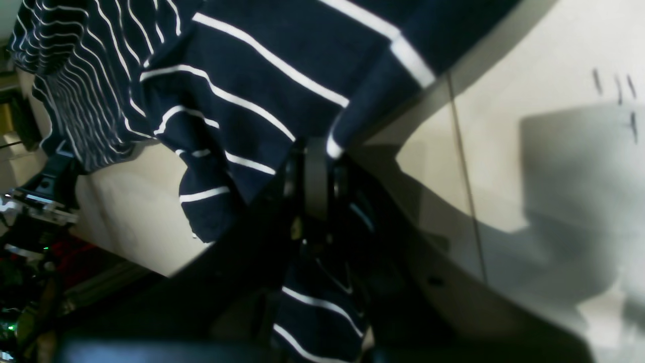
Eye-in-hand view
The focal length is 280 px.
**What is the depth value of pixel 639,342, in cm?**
7.5 centimetres

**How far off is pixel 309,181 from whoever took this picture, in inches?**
3.7 inches

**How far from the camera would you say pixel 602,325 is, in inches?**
3.1 inches

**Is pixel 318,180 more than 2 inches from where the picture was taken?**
yes

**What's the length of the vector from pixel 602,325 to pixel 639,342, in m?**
0.009 metres

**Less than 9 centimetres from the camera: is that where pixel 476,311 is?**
yes

